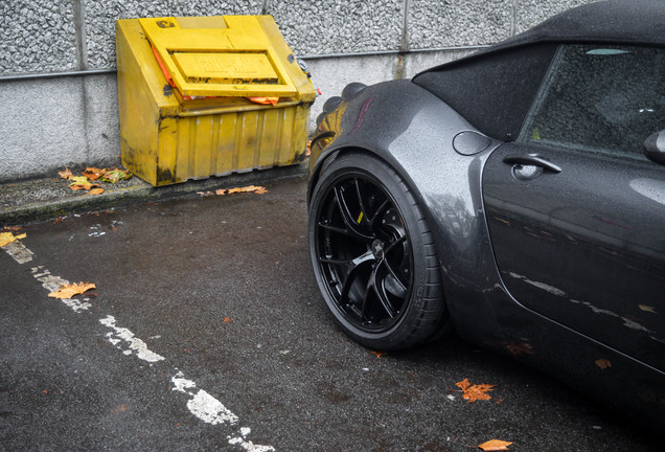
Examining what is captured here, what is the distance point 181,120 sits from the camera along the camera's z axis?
4.94m

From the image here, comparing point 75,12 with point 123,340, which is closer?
point 123,340

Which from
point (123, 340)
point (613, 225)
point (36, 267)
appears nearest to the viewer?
point (613, 225)

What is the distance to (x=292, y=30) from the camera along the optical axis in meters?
6.36

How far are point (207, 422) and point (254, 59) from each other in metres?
3.33

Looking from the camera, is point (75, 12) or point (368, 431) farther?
point (75, 12)

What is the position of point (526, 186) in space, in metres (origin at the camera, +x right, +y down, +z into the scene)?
(0.69, -0.14, 2.46)

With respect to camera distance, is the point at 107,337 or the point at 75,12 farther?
the point at 75,12

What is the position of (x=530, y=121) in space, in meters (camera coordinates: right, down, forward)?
(0.74, -0.39, 2.58)

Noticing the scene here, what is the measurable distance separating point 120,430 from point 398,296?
1.27 m

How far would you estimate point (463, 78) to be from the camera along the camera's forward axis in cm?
292

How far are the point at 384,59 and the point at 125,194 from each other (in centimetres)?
340

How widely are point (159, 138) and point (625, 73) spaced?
3374mm

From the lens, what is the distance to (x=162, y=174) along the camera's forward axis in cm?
509

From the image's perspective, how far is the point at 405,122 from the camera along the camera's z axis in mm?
2955

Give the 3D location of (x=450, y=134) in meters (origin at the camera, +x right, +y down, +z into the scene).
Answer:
(0.47, -0.37, 2.80)

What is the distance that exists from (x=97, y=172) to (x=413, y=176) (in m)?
3.36

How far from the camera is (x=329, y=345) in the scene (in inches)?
129

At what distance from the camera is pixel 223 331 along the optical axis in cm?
337

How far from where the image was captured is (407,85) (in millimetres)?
3189

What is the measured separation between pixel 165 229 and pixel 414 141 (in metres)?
2.36

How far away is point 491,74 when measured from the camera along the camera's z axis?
2779 millimetres

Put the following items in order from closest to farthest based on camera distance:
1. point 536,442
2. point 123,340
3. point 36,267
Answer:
point 536,442, point 123,340, point 36,267
